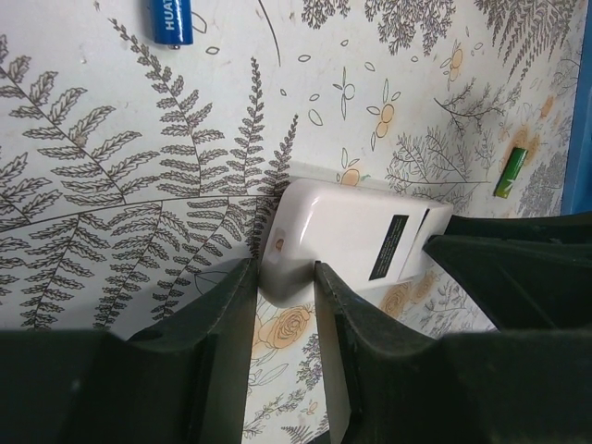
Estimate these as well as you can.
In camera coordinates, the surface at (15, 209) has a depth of 0.092 m.
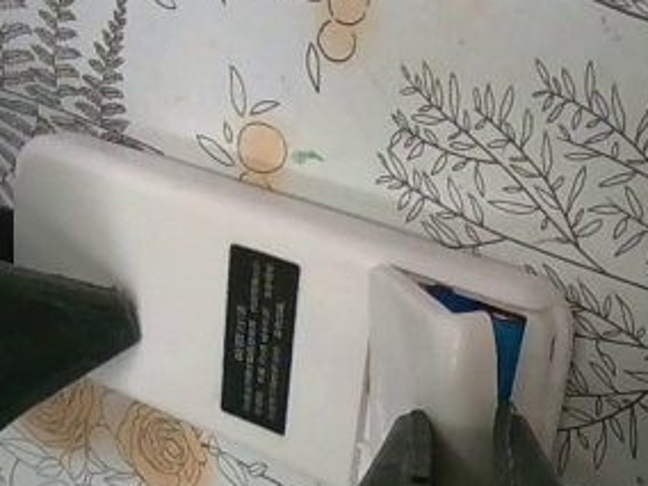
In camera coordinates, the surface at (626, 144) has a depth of 0.151 m.
